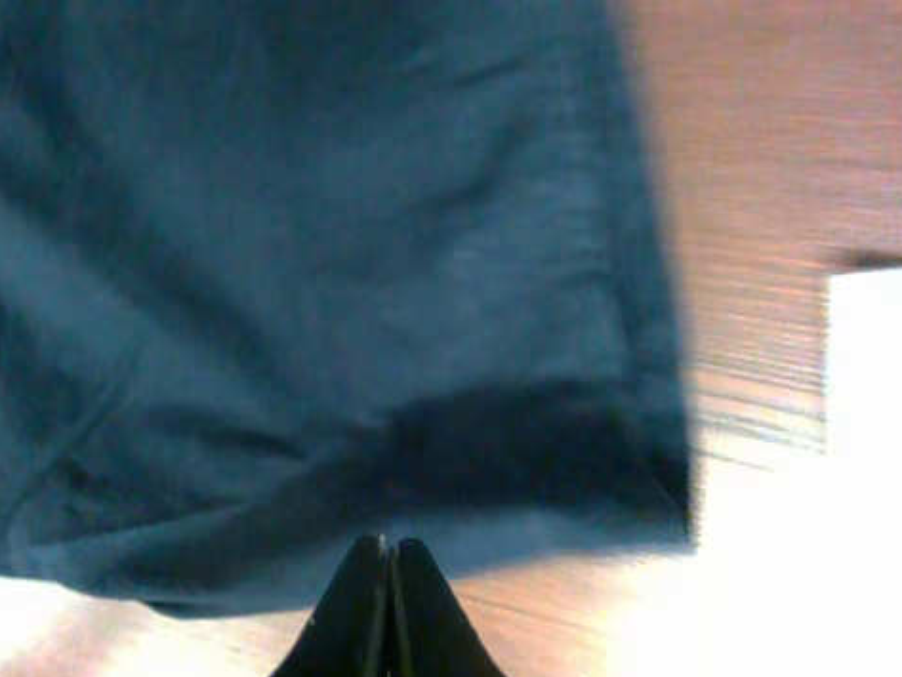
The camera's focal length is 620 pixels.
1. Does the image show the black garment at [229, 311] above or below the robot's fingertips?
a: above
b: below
a: above
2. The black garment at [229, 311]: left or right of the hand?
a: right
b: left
b: left
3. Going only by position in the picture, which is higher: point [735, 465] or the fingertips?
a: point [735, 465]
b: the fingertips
a: point [735, 465]
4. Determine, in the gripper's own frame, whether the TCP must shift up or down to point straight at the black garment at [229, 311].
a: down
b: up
a: down
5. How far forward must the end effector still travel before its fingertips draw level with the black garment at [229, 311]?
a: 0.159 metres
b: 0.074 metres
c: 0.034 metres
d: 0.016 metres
a: 0.159 metres
